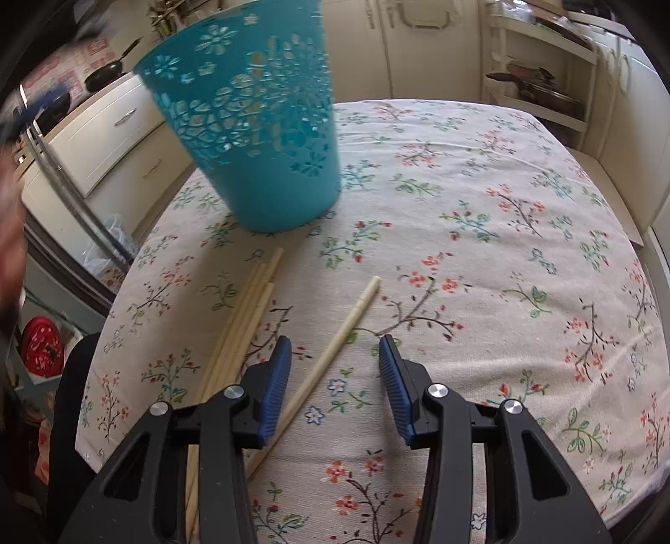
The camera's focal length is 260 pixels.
<question>What's the 3D distance the floral cloth at [482, 188] to the point at [163, 399]? Reply in plain English.</question>
<answer>Roughly 279 millimeters in a straight line.</answer>
<question>How far from the camera would you say the floral cloth at [482, 188] is? Reply in plain English.</question>
<answer>It's about 174 millimeters away.</answer>
<question>Where along the depth axis is the point at [293, 347], counting from the camera? Reply in plain English.</question>
<answer>Somewhere near 135 millimeters.</answer>
<question>So how far away from us is the point at [363, 270] in this picture? Reply in plain English.</question>
<answer>Depth: 154 millimeters.</answer>
<question>Quick one: depth of the point at [212, 106]? Reply in plain English.</question>
<answer>96 millimeters, roughly.</answer>
<question>What's the distance to the point at [537, 300] from the camera position? Reply in plain English.</question>
<answer>Its depth is about 116 millimeters.</answer>
<question>What's the distance to the point at [405, 327] from the camera position? Reply in plain English.</question>
<answer>I'd say 129 millimeters.</answer>
